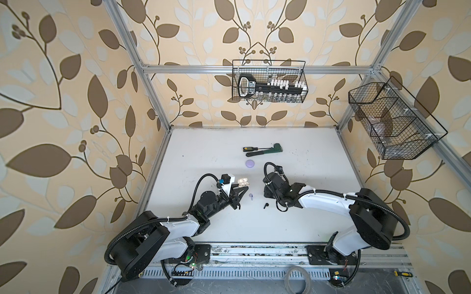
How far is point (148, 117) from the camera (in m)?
1.049
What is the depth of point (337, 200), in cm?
50.6
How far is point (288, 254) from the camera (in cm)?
76.2
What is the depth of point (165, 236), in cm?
45.1
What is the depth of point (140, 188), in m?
0.963
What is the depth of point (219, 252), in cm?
76.3
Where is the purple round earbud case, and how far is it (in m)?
(250, 163), 1.040 m
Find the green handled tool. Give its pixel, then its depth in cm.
(253, 151), 109.1 cm
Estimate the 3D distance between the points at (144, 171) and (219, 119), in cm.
54.7
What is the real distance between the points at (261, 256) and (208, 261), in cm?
22.1
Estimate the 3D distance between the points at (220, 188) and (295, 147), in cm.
60.7
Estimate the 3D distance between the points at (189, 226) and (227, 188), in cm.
19.7
